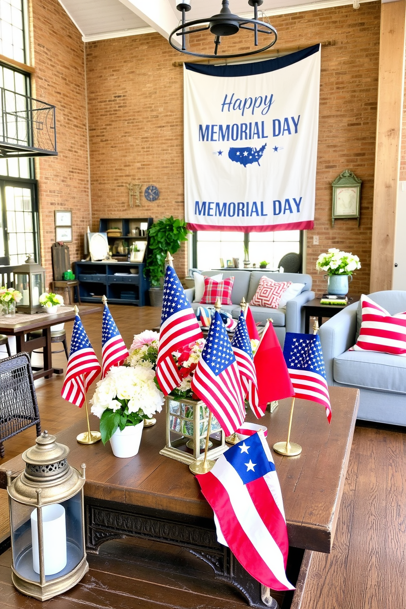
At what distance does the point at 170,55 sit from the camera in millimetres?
8961

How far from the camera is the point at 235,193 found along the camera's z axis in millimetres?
8734

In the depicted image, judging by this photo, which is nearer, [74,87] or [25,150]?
[25,150]

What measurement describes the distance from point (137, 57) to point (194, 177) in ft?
8.49

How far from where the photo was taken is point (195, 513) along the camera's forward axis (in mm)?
1466

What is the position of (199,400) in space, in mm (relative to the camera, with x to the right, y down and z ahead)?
(-13, 323, 1642)

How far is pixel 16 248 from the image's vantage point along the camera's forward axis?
27.9 feet

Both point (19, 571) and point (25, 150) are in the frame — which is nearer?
point (19, 571)

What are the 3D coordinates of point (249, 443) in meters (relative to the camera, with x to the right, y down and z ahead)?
(0.14, 0.41, 1.46)

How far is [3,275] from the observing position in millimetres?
8016

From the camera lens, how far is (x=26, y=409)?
9.94ft

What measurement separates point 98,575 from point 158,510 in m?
0.29

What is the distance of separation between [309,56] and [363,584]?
25.8 ft

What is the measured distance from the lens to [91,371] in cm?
197

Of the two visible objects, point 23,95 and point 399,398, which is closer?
point 399,398

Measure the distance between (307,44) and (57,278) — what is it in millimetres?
5933

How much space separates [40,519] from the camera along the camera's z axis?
4.35 ft

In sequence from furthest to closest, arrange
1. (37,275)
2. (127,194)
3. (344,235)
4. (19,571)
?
(127,194) → (344,235) → (37,275) → (19,571)

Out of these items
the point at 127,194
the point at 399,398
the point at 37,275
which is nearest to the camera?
the point at 399,398

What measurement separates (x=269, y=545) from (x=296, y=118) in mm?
7831

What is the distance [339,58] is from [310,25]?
2.48 ft

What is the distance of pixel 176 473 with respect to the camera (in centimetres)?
164

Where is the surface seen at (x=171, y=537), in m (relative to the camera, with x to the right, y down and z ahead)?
(-0.10, 0.74, 1.54)
